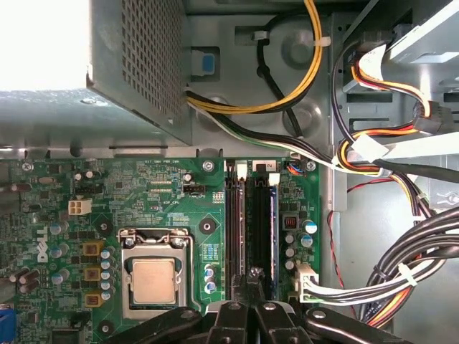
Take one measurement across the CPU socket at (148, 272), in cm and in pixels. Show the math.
Real span: about 4.6 cm
Edge pixels: (122, 274), (187, 271)
Span in the image = sqrt((187 - 122)^2 + (274 - 271)^2) = 65 px
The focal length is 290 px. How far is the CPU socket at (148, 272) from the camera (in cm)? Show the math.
Distance from the camera = focal length * real span / span in the image = 290 * 4.6 / 65 = 20.5 cm
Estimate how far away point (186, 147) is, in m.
0.211
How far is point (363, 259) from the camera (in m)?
0.217
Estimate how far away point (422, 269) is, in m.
0.145
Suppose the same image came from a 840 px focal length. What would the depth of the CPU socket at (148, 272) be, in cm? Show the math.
Distance from the camera = focal length * real span / span in the image = 840 * 4.6 / 65 = 59.4 cm
